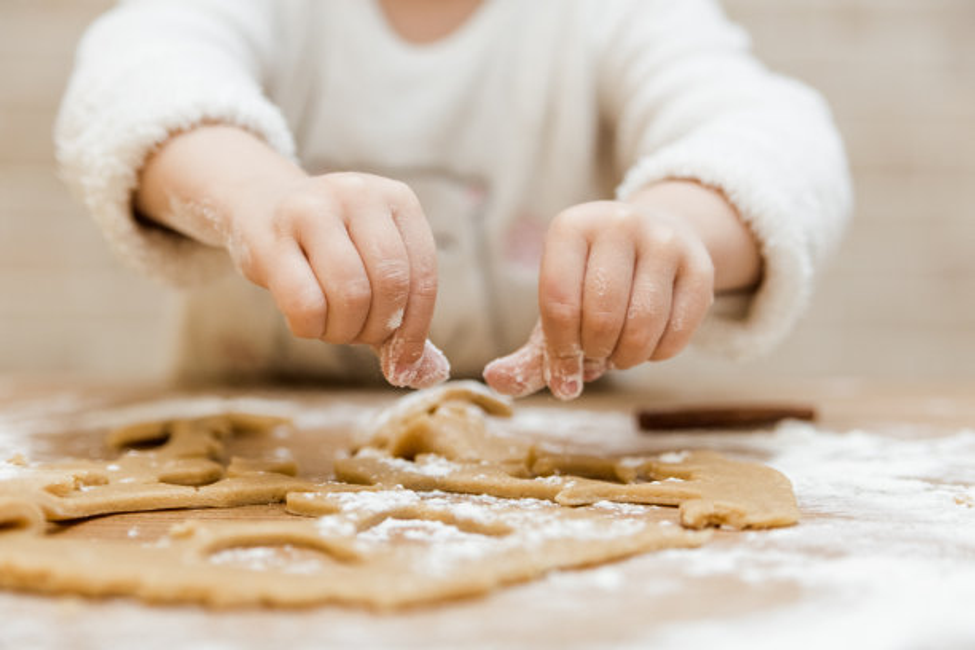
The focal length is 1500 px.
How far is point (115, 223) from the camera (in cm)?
54.7
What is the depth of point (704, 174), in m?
0.542
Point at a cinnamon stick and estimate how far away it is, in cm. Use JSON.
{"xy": [720, 416], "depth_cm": 57.7}
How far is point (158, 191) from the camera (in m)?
0.530
